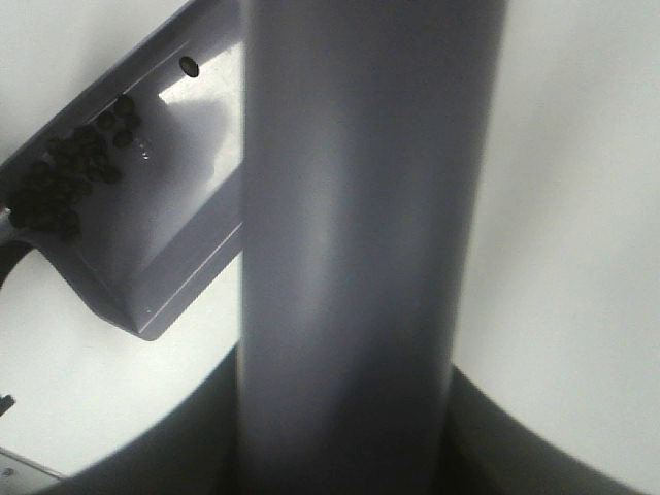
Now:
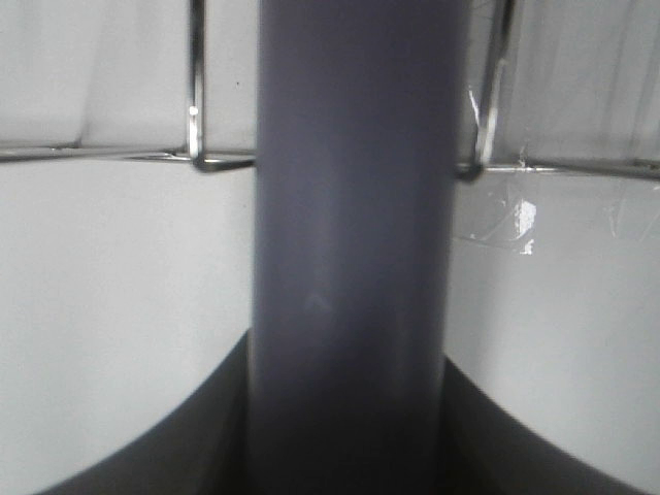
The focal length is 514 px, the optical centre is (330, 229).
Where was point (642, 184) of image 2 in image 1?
out of view
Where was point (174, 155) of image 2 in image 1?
out of view
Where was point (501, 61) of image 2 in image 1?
out of view
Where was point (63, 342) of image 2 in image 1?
[577, 100]
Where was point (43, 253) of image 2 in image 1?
[604, 25]
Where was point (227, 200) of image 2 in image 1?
out of view
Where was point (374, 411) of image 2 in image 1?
moved
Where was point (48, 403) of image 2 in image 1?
[536, 145]
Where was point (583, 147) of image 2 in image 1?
out of view
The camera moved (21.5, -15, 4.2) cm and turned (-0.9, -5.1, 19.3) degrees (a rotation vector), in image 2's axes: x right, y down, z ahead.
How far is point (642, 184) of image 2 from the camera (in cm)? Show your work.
In image 1: out of view, so can't triangulate
Depth by eye ≈ 16.7 cm
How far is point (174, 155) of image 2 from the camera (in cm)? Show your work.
In image 1: out of view, so can't triangulate
Depth by eye ≈ 17.9 cm
